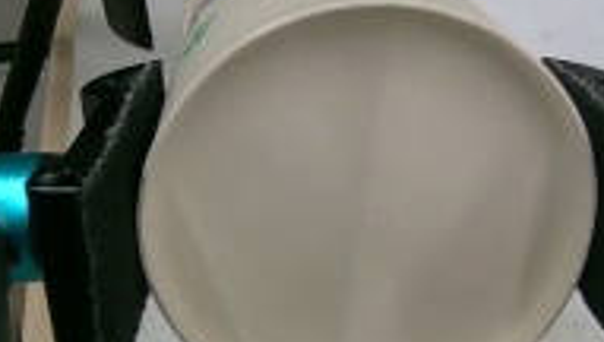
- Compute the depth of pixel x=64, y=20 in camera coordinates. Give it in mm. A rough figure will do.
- 406 mm
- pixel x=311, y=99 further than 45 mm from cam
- yes
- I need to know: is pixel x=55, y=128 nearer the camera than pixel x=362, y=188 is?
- no
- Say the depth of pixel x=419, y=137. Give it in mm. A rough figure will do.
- 77 mm
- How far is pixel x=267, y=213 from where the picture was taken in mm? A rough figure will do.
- 81 mm
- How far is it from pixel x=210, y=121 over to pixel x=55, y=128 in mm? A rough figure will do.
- 282 mm
